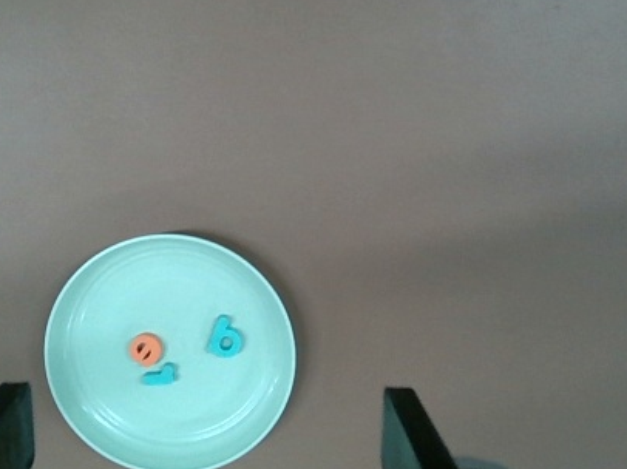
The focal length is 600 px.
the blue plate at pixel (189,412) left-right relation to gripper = Left.
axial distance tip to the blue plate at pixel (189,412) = 31.7 cm.
